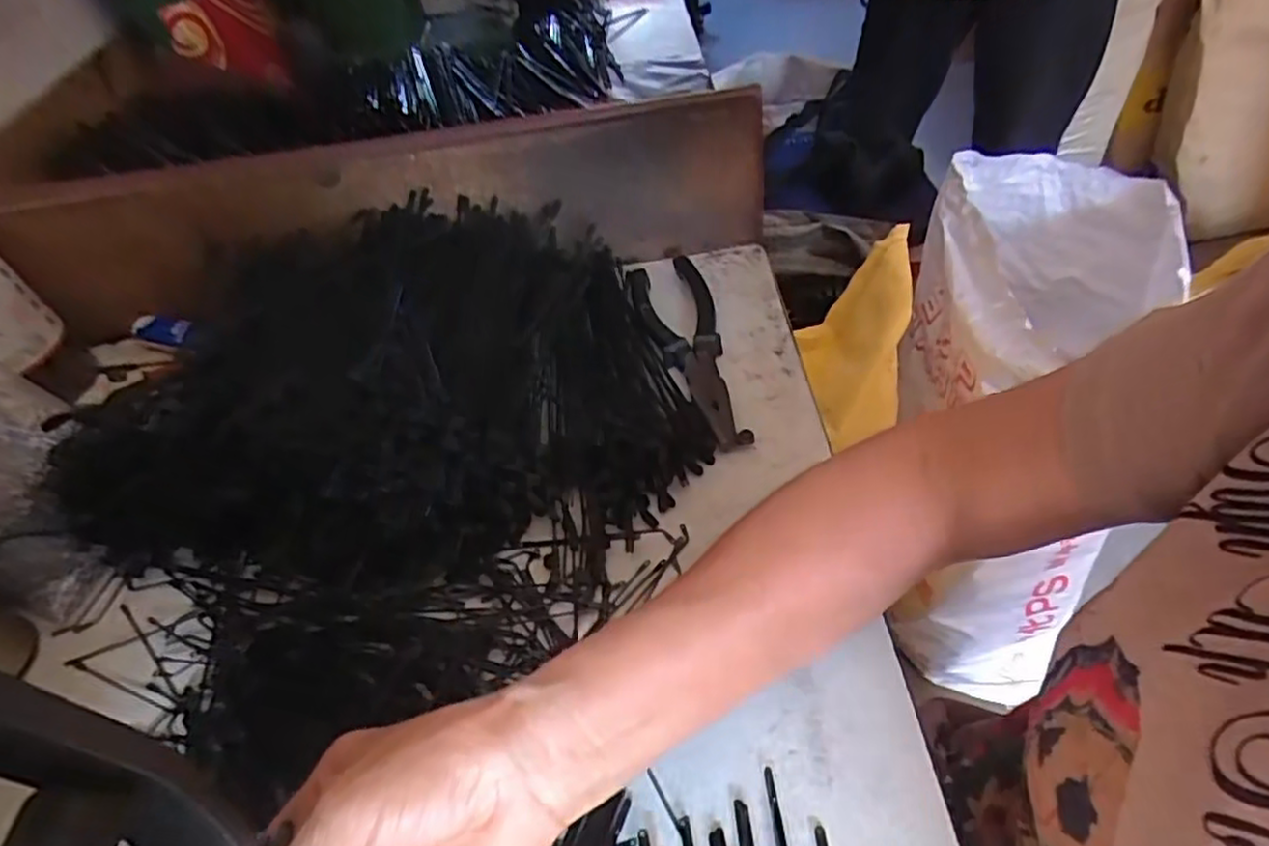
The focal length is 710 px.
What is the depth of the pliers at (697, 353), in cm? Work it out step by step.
Edges: (673, 259), (736, 450)
Actual size parallel to the image plane ≈ 13.4 cm
Size in the image = sqrt((736 - 673)^2 + (450 - 259)^2) = 201 px
Depth = focal length * actual size / size in the image = 710 * 13.4 / 201 = 47.3 cm
